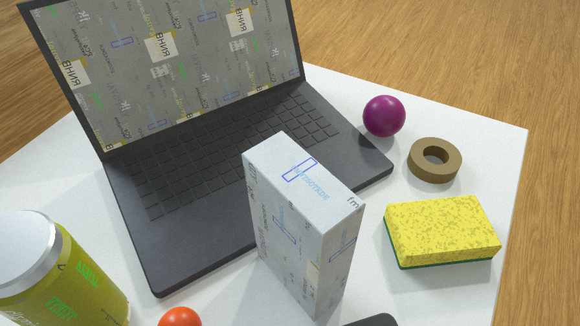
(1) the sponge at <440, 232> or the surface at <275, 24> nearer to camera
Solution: sponge at <440, 232>
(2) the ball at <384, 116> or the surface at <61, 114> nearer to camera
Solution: ball at <384, 116>
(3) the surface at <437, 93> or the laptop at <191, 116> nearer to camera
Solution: laptop at <191, 116>
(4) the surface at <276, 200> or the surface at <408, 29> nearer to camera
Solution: surface at <276, 200>
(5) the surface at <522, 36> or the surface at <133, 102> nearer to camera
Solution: surface at <133, 102>
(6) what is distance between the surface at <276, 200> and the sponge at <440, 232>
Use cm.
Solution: 20.8
